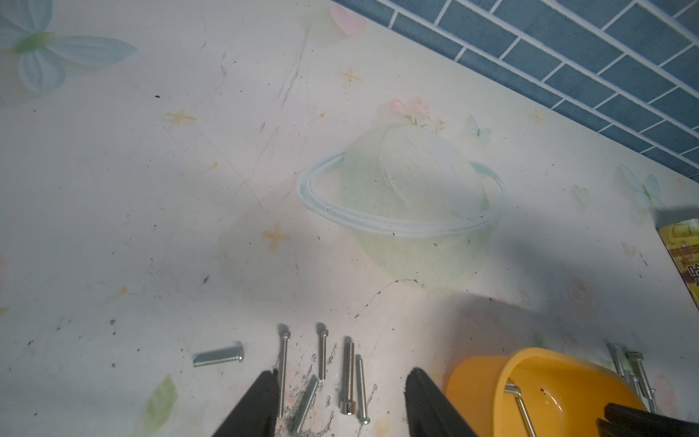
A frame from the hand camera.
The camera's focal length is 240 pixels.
| camera depth of pixel (298, 381) | 7.4 in |
| depth at pixel (399, 366) | 8.4 in |
| closer to camera (pixel (209, 170) vs pixel (100, 415)) | Pixel (100, 415) |
| pixel (233, 148) vs pixel (103, 375) farther | Pixel (233, 148) |
| pixel (381, 307) depth from viewpoint | 8.9 in |
